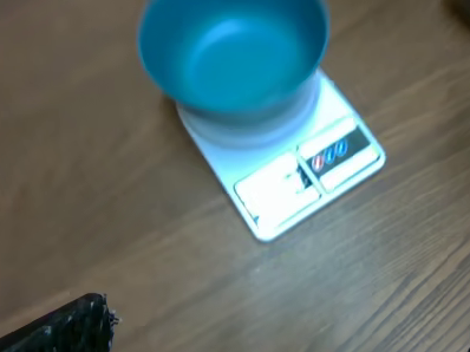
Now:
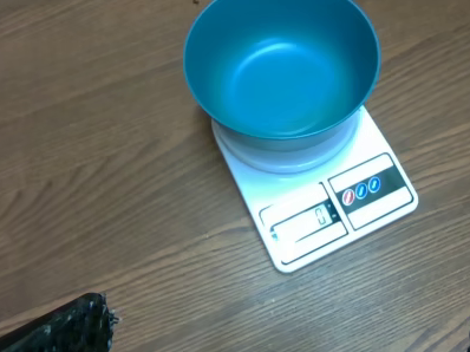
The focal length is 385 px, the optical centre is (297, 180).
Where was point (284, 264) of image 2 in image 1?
[264, 234]
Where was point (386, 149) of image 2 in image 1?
[349, 111]
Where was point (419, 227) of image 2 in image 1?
[389, 182]
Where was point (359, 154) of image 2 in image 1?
[324, 119]
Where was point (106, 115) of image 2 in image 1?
[72, 115]
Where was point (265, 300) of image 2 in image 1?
[250, 271]
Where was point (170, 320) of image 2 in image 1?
[161, 302]
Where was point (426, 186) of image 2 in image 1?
[392, 142]
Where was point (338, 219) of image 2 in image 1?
[310, 184]
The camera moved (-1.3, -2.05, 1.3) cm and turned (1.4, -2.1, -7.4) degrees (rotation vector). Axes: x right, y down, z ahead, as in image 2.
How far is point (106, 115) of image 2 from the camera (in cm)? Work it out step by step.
Same point in image 1: (72, 115)
Lens distortion: small
With the camera's turn undone = (72, 115) rotated by (-1.4, 2.1, 7.4) degrees = (101, 99)
Disparity in y = 99 - 115 = -16 px
Pixels from centre = 99 - 180 = -81 px
Depth = (focal length · move down - pixels from centre · move ahead) / disparity = (385 · (-2.05) - (-81) · 1.3) / (-16) = (-789.25 - (-105.3)) / (-16) = -683.95 / (-16) = 42.7 cm
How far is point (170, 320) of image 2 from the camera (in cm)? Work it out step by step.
Same point in image 1: (161, 302)
Lens distortion: small
With the camera's turn undone = (161, 302) rotated by (-1.4, 2.1, 7.4) degrees = (161, 293)
Disparity in y = 293 - 320 = -27 px
Pixels from centre = 293 - 180 = 113 px
Depth = (focal length · move down - pixels from centre · move ahead) / disparity = (385 · (-2.05) - 113 · 1.3) / (-27) = (-789.25 - 146.9) / (-27) = -936.15 / (-27) = 34.7 cm
